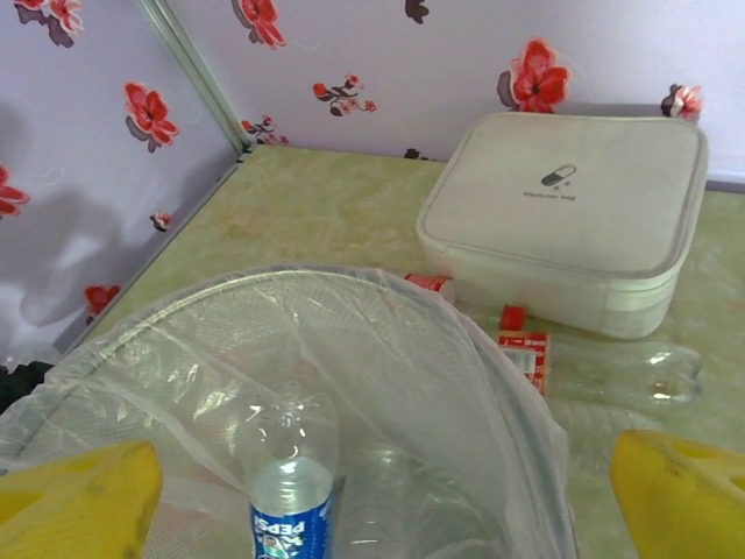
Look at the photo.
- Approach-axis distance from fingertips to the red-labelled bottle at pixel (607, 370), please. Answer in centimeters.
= 28.6
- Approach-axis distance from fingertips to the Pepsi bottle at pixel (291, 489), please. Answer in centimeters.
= 13.2
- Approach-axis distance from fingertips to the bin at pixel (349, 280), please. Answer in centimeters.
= 13.7
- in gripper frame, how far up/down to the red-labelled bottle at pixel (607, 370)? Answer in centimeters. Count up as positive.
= -18.7
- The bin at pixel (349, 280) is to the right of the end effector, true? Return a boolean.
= False
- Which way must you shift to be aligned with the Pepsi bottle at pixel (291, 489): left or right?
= left
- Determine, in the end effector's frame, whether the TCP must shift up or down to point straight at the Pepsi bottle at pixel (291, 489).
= down
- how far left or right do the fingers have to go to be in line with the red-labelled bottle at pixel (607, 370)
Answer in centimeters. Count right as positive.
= +21.9
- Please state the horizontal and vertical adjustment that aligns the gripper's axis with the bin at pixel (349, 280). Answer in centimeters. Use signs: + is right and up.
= (-1.5, -2.3)
